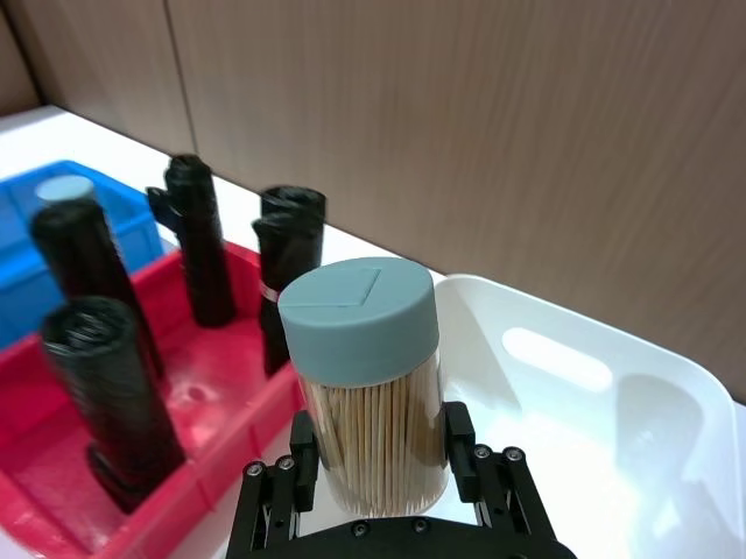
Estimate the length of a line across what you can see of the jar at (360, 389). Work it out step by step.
Actual span ≈ 4.0 cm
Endpoints: (306, 396), (440, 380)
Span in pixels = sqrt((440 - 306)^2 + (396 - 380)^2) = 135 px
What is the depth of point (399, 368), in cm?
12.3
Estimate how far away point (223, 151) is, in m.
0.631
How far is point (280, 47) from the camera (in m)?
0.485
